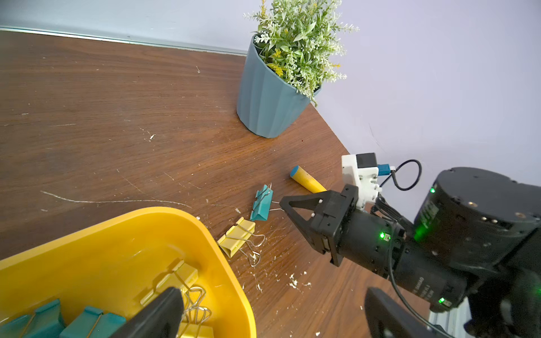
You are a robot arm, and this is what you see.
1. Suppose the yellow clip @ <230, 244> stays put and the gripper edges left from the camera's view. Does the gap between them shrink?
yes
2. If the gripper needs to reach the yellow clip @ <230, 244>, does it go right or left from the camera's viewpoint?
left
